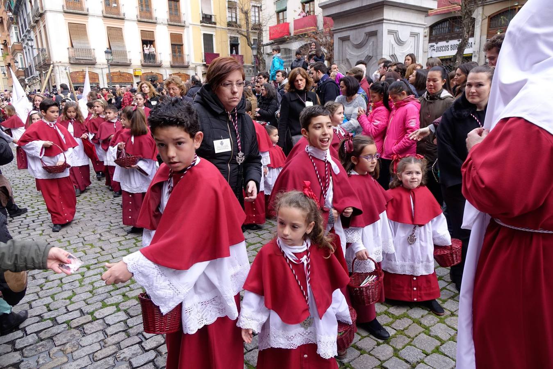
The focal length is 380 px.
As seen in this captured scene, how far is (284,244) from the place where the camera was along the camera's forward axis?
8.00 feet

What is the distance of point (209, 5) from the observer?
4328 cm

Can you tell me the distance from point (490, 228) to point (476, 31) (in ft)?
78.2

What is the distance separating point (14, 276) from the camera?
9.23 feet

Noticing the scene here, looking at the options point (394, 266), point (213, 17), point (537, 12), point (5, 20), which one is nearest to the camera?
point (537, 12)

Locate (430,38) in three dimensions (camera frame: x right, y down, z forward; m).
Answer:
(9.67, -9.14, 23.95)

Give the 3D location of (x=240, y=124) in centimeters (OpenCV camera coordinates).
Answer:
(-32, -52, 333)

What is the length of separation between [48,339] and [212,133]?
240cm

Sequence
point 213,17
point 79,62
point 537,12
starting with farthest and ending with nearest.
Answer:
point 213,17 > point 79,62 > point 537,12

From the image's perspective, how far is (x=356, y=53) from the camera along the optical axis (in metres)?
10.1

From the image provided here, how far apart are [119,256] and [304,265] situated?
12.2ft

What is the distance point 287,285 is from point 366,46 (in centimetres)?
873

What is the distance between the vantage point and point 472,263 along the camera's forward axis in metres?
2.13

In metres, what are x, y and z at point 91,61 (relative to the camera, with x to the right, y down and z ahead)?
(-17.52, -11.61, 36.09)

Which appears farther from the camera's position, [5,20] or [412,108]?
[5,20]

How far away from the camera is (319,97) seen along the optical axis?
7402mm

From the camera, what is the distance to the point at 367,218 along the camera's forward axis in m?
3.26

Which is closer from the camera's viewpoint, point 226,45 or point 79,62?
point 79,62

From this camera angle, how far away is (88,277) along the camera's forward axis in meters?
4.65

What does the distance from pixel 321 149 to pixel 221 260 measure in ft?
4.16

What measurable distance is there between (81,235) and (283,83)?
19.6 feet

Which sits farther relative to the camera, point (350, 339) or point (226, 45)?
point (226, 45)

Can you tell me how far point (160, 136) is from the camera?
2264mm
